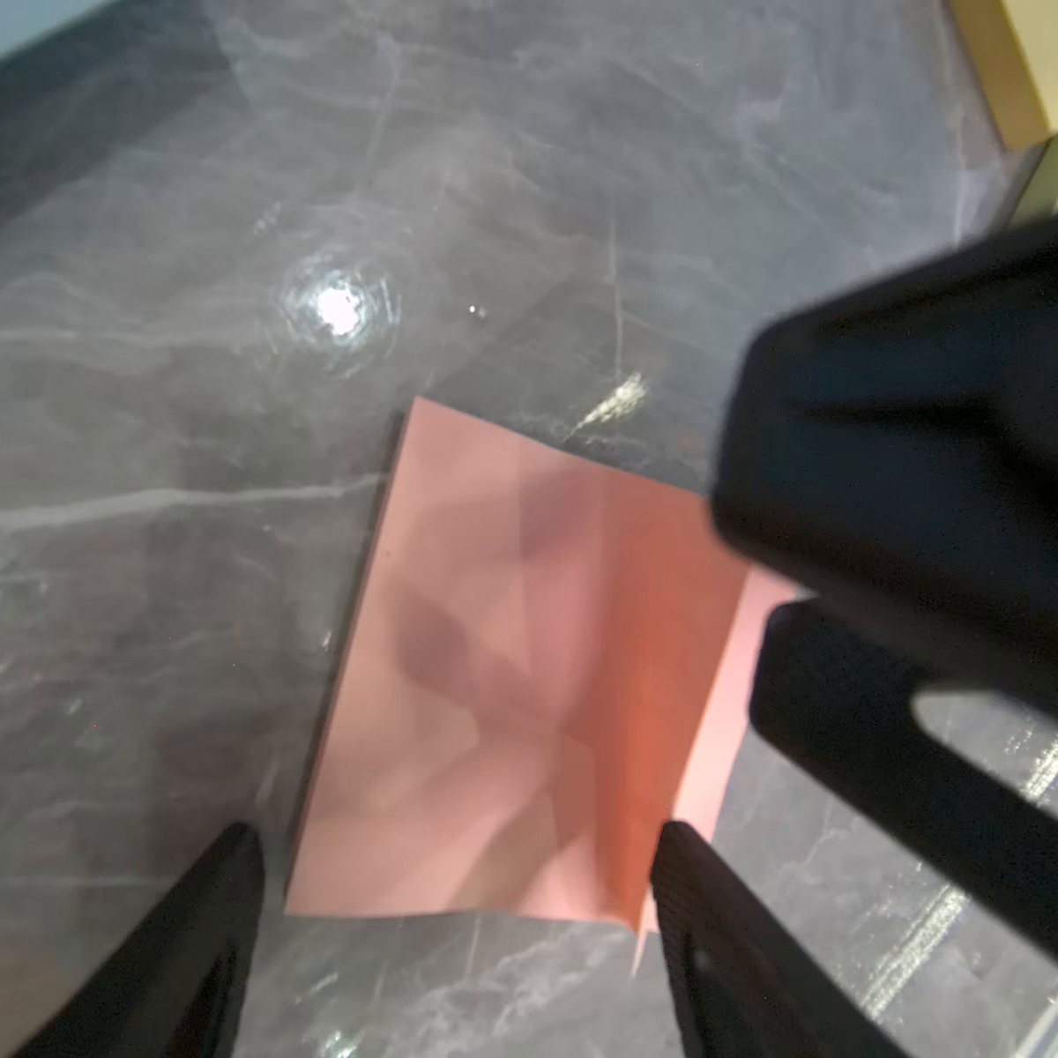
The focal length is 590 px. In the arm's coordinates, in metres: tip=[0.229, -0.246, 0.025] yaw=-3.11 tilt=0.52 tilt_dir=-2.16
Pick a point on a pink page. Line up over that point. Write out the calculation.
Pink page: at (541, 699)
Going straight down, the gripper lands at: (442, 818)
Error right in the picture ~ 0.020 m
Error up in the picture ~ 0.018 m
Picture right, in the arm's axes = (cos(yaw), sin(yaw)) = (cos(-3.11), sin(-3.11)) = (-1.000, -0.032)
Picture up, in the arm's axes = (-sin(yaw), cos(yaw)) = (0.032, -1.000)
Move = error right * picture right + error up * picture up = 0.020 * (-1.000, -0.032) + 0.018 * (0.032, -1.000) = (-0.019, -0.019) m
Target = tip + move = (0.229, -0.246) + (-0.019, -0.019) = (0.210, -0.265) m
Distance to move = sqrt((-0.019)**2 + (-0.019)**2) = 0.027 m
Lined up before the move (within 0.02 m)? 0.027 >= 0.02, so no
